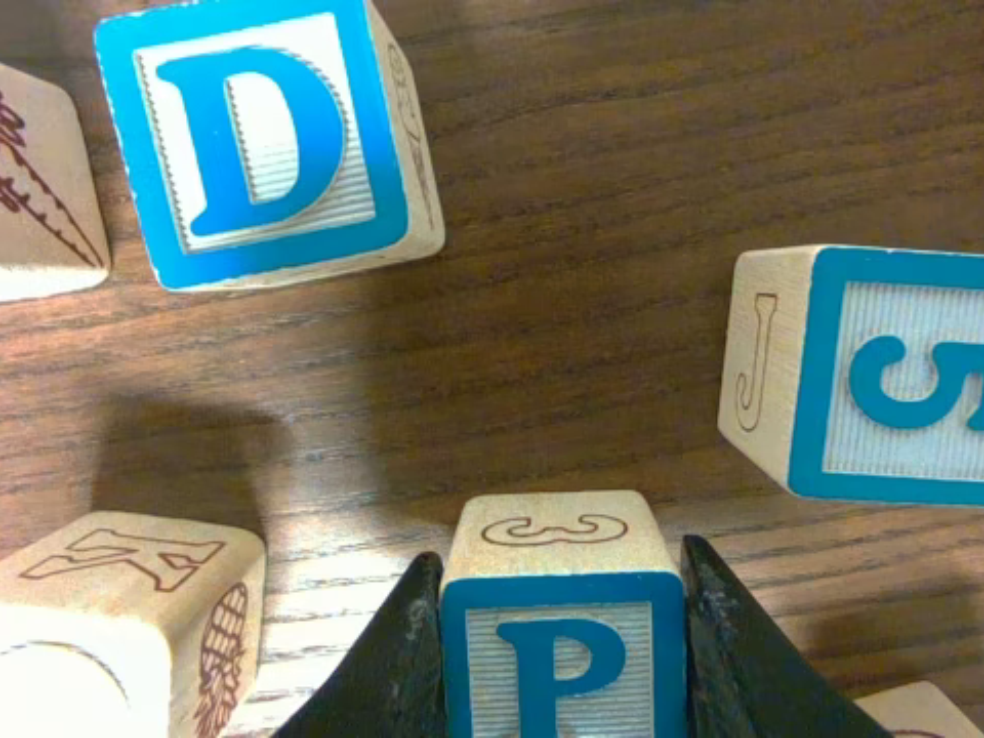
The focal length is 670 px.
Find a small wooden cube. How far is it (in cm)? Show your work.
Position in the image: (562, 585)
Edges: (441, 615), (683, 615)
Apparent span = 683 − 441 = 242 px
Physical span ≈ 2.9 cm
Distance from the camera = focal length × physical span / apparent span = 670 × 2.9 / 242 = 8.0 cm
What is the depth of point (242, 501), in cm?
10.9
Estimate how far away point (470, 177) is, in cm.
10.3
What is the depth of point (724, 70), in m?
0.102
